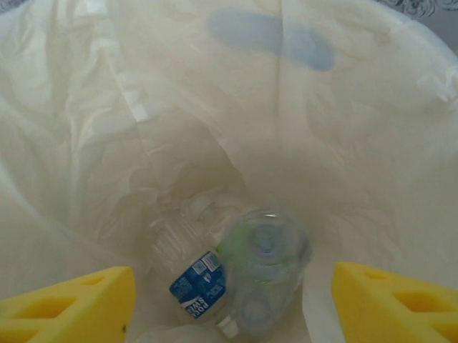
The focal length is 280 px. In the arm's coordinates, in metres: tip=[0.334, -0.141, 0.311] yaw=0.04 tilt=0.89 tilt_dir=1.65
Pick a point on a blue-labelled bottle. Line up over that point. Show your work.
Blue-labelled bottle: pixel (197, 282)
Where the gripper would land: (246, 297)
Gap right in the image ~ -0.052 m
Gap up in the image ~ 0.016 m
Image right, in the arm's axes = (cos(yaw), sin(yaw)) = (cos(0.04), sin(0.04)) = (0.999, 0.040)
Image up, in the arm's axes = (-sin(yaw), cos(yaw)) = (-0.040, 0.999)
Move = gap right * image right + gap up * image up = -0.052 * (0.999, 0.040) + 0.016 * (-0.040, 0.999) = (-0.053, 0.014) m
Goal = tip + move = (0.334, -0.141) + (-0.053, 0.014) = (0.281, -0.127) m
Length of the move = sqrt((-0.053)**2 + 0.014**2) = 0.055 m
Lined up before the move (within 0.02 m)? 0.055 >= 0.02, so no
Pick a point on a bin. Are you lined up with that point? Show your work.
Bin: pixel (358, 143)
Where the gripper would land: (246, 297)
Gap right in the image ~ 0.080 m
Gap up in the image ~ 0.086 m
Image right, in the arm's axes = (cos(yaw), sin(yaw)) = (cos(0.04), sin(0.04)) = (0.999, 0.040)
Image up, in the arm's axes = (-sin(yaw), cos(yaw)) = (-0.040, 0.999)
Move = gap right * image right + gap up * image up = 0.080 * (0.999, 0.040) + 0.086 * (-0.040, 0.999) = (0.076, 0.089) m
Goal = tip + move = (0.334, -0.141) + (0.076, 0.089) = (0.410, -0.052) m
Length of the move = sqrt(0.076**2 + 0.089**2) = 0.117 m
Lined up (within 0.02 m)? 0.117 >= 0.02, so no
